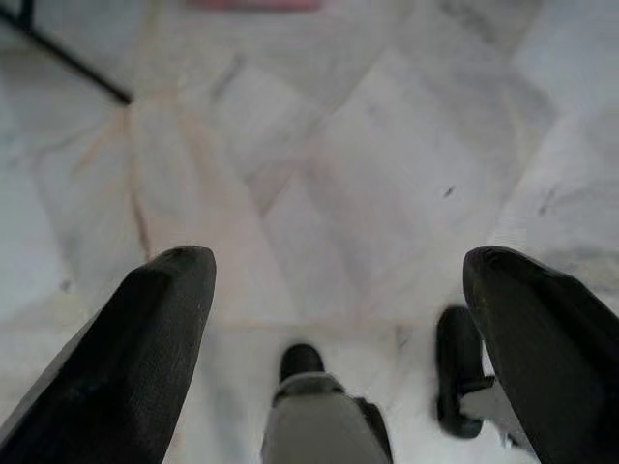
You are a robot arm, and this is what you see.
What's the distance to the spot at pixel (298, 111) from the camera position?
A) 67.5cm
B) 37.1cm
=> A
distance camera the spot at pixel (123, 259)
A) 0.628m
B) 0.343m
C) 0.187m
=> A
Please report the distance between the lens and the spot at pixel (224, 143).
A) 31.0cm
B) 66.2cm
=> B
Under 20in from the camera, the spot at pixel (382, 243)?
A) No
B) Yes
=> A
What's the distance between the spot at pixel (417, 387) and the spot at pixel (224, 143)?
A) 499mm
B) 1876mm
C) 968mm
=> A
